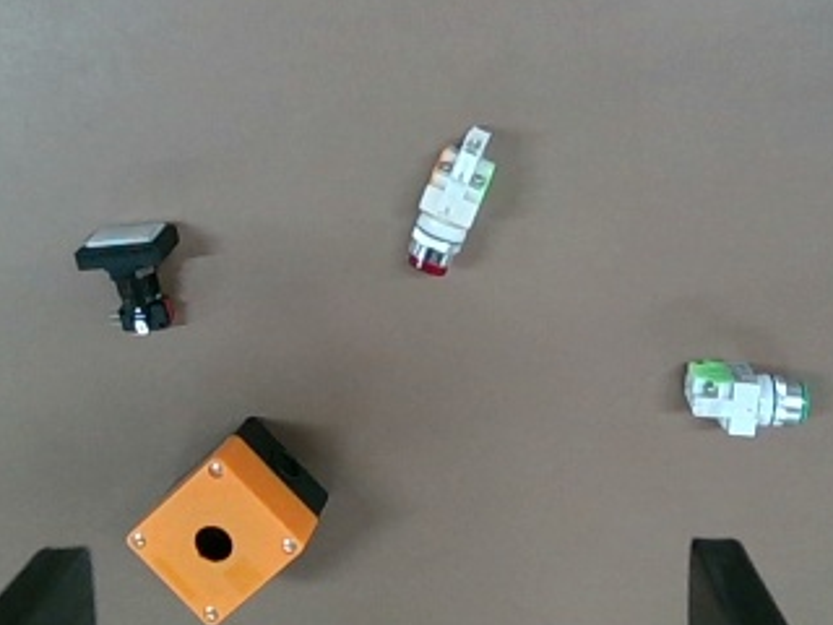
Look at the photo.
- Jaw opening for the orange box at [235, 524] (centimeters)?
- approximately 9.6 cm
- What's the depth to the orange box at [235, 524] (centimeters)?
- approximately 55.6 cm
